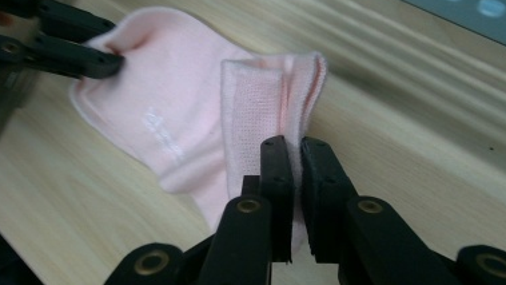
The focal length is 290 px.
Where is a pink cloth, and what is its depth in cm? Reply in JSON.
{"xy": [200, 98], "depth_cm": 15.8}
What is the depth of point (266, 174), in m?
0.08
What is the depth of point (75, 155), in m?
0.19
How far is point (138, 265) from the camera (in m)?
0.06
